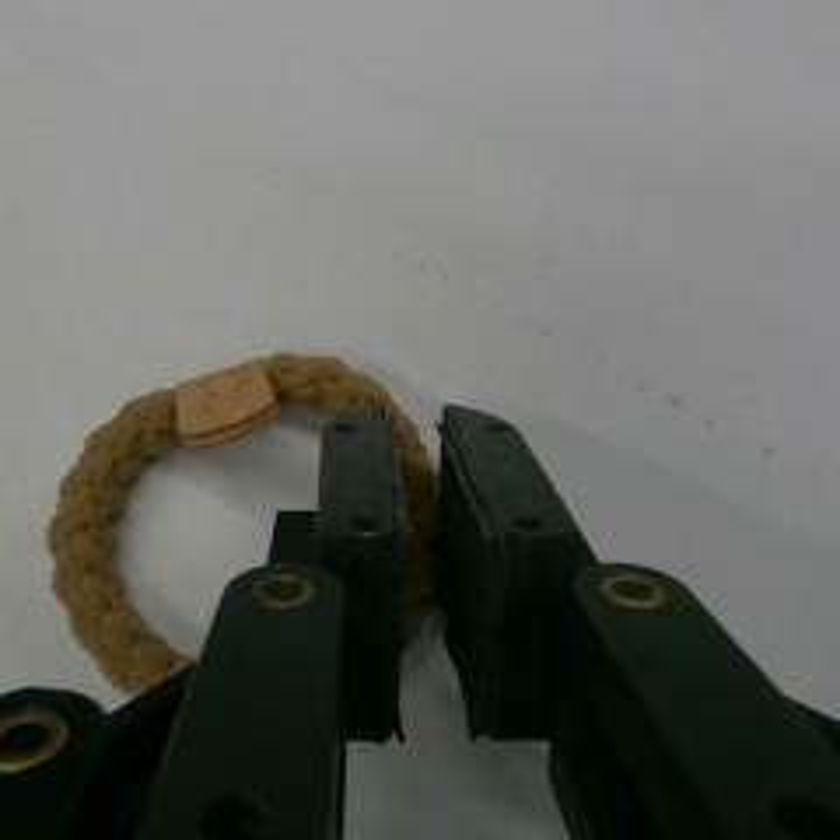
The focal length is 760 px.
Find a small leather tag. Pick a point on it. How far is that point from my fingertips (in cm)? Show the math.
Where the fingertips would meet: pixel (408, 463), depth ≈ 11.2 cm
Small leather tag: pixel (222, 400), depth ≈ 11.1 cm
Forward = object depth - fingertip depth = 11.1 - 11.2 = -0.1 cm
Right of the fingertips ≈ -2.7 cm
Down from the fingertips ≈ -0.9 cm
Distance = √(forward² + right² + down²) = √((-0.1)² + (-2.7)² + (-0.9)²) = 2.8 cm
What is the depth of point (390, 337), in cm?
12.9
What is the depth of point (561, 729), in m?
0.073
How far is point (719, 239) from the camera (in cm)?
13.2
